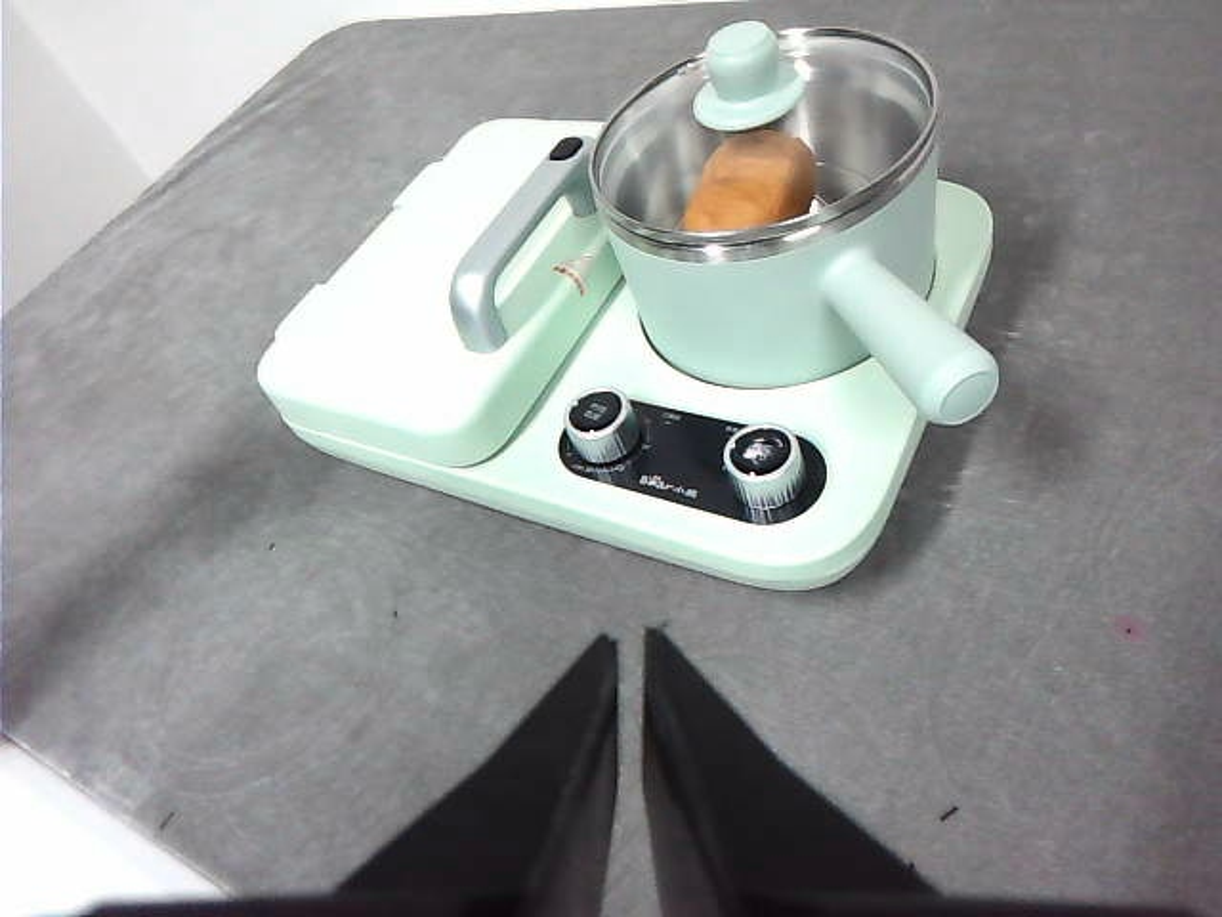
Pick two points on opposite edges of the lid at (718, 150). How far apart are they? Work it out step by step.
Actual size ≈ 15.1 cm
Opposite edges: (597, 193), (932, 75)
Size in the image = √((932 − 597)² + (193 − 75)²) = 355 px
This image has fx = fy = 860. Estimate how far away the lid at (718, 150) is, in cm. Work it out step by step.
Depth = focal length × actual size / size in the image = 860 × 15.1 / 355 = 36.6 cm
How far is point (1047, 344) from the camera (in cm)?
45.2
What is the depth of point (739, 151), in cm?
38.1
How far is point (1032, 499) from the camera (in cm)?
40.0
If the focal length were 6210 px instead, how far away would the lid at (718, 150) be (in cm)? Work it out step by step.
Depth = focal length × actual size / size in the image = 6210 × 15.1 / 355 = 264.1 cm
